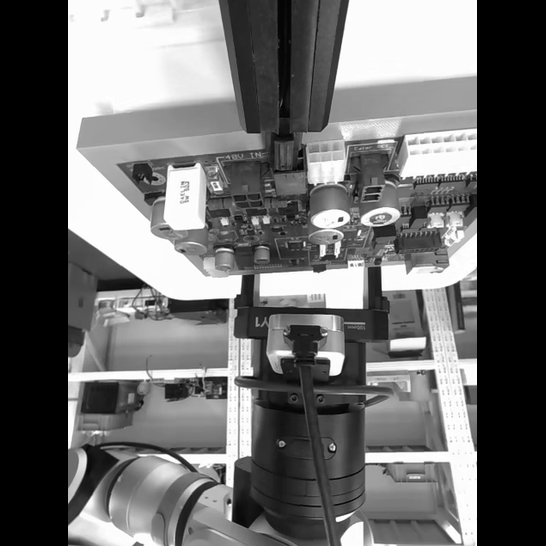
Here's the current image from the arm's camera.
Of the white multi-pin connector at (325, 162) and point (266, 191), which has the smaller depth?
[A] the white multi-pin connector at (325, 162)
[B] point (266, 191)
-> A
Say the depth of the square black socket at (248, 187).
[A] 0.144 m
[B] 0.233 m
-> A
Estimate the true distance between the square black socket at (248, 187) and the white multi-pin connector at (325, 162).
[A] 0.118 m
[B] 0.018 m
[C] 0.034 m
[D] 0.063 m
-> C
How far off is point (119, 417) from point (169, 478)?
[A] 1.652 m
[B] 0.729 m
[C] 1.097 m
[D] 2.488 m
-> D
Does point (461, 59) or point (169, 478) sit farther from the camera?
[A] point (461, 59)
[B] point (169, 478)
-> B
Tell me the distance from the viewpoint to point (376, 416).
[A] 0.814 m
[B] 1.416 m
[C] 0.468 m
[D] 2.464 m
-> D
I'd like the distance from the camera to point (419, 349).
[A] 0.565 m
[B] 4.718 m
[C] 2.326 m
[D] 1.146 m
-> C
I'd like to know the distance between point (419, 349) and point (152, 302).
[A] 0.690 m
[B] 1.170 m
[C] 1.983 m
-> C
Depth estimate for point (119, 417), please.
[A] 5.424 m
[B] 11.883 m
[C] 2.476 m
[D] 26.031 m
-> C
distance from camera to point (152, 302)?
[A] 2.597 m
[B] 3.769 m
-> A
